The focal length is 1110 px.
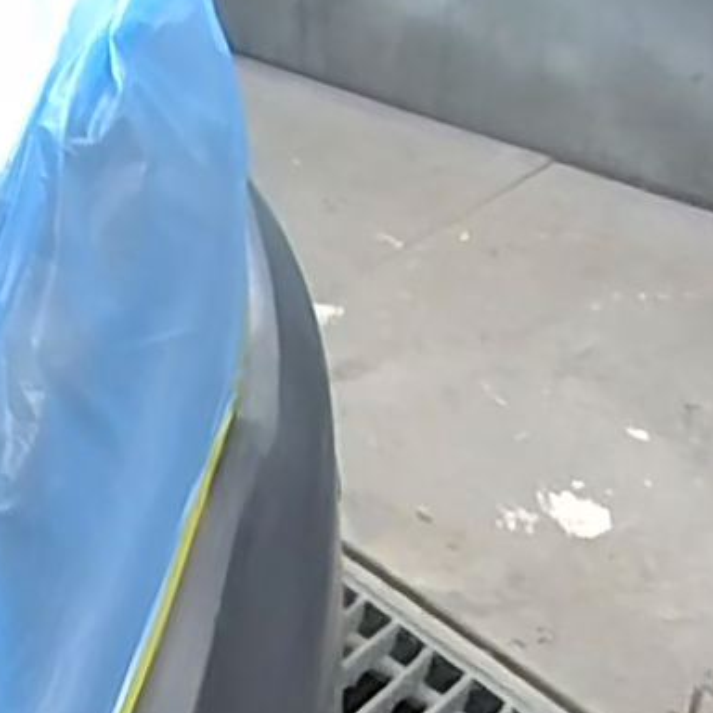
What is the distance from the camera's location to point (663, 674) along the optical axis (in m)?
1.023

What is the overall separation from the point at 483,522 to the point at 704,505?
222 millimetres

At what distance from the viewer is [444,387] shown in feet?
4.313

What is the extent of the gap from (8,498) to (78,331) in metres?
0.048

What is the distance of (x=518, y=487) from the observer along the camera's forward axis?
1.188 metres

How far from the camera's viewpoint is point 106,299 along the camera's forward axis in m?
0.287

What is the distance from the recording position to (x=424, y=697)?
100.8cm

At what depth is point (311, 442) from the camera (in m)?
0.420

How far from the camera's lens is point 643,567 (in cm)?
111.9

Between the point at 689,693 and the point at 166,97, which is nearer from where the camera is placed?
the point at 166,97

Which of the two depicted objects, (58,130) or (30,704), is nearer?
(30,704)

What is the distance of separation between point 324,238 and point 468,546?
0.516 metres

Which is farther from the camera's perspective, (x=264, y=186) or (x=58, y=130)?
(x=264, y=186)

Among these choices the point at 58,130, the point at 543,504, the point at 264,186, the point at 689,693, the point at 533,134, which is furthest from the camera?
the point at 533,134

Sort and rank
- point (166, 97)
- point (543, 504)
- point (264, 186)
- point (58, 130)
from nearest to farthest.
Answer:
point (58, 130)
point (166, 97)
point (543, 504)
point (264, 186)

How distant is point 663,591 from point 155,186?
88.1cm

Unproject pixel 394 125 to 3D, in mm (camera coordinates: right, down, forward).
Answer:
(60, -370, 1765)

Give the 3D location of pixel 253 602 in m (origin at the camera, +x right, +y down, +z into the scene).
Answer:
(-0.032, 0.074, 0.350)

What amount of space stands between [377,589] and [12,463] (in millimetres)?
854

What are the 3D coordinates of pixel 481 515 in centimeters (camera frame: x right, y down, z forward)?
(12.1, 15.4, 115.7)

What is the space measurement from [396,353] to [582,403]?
0.219 metres

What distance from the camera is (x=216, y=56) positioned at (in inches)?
15.07

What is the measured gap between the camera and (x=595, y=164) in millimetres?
1674
